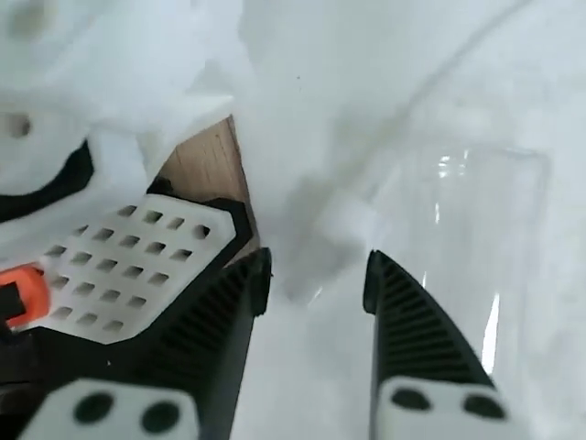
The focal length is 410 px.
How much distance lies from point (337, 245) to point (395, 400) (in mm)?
81

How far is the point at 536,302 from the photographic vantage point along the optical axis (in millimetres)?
149

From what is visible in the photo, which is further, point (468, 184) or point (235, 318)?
point (468, 184)

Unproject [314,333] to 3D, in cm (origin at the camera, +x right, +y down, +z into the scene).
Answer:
(0.5, 4.2, 15.4)

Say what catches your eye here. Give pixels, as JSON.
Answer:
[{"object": "clear plastic sheet", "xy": [485, 211]}]

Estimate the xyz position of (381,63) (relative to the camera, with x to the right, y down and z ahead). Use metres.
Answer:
(0.030, -0.059, 0.157)

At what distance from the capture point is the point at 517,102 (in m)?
0.153

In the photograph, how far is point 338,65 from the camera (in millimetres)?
157

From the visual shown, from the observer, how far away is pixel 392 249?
0.503 feet

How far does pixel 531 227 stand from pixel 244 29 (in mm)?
131

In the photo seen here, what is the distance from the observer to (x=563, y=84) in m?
0.153

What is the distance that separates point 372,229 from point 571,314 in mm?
77

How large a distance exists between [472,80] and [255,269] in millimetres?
107

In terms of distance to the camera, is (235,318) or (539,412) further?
(539,412)

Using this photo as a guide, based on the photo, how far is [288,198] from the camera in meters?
0.156

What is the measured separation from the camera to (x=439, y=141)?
154 mm

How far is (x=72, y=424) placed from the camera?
0.223 ft
